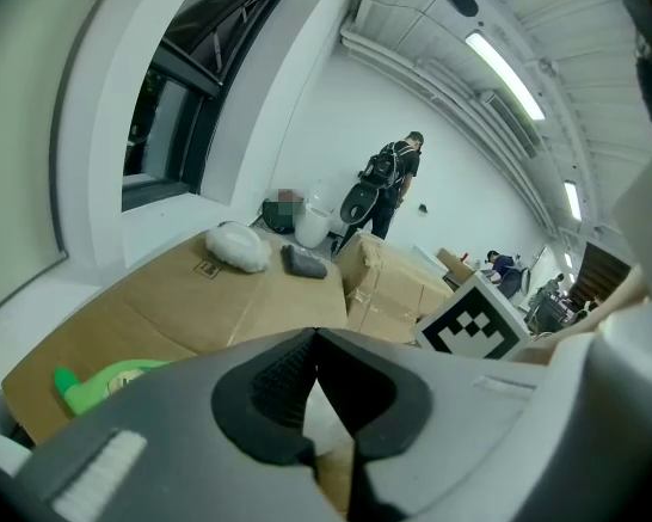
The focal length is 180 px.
**Question:** I want to know how far pixel (466, 208) is from the camera.
A: 2732 mm
B: 1873 mm
C: 1285 mm
**Answer:** A

**Question:** Estimate the real-world distance between pixel (466, 208) and pixel (363, 96).
A: 834 mm
B: 1464 mm
C: 2568 mm
**Answer:** C

**Question:** I need to know which is nearer the camera, pixel (363, 96) or pixel (360, 277).
A: pixel (360, 277)
B: pixel (363, 96)
**Answer:** A

**Question:** Give me the range from the camera to pixel (312, 304).
A: 213 mm
B: 1024 mm
C: 97 mm
D: 467 mm
**Answer:** D

